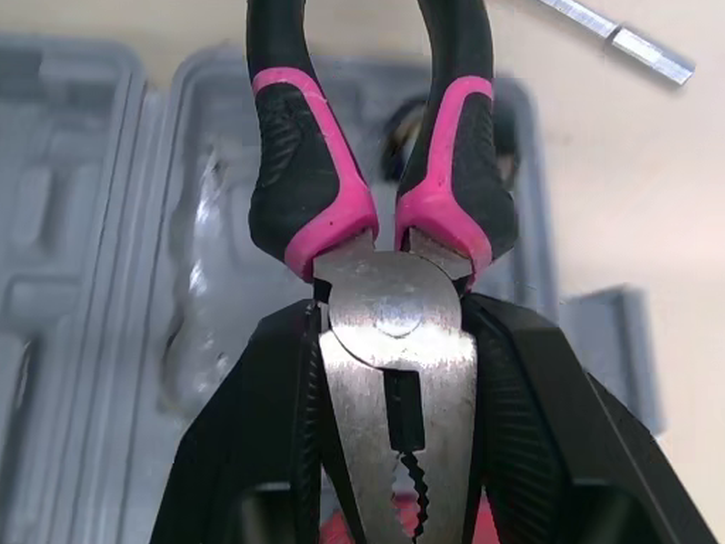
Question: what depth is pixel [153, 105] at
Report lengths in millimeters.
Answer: Roughly 178mm

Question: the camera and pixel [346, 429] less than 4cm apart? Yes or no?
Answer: No

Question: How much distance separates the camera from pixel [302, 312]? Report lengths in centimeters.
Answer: Roughly 8cm

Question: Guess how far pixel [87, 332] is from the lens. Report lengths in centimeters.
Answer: Roughly 16cm

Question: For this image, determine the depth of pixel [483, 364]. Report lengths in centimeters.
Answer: Roughly 8cm

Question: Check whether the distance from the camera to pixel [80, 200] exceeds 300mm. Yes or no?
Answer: No

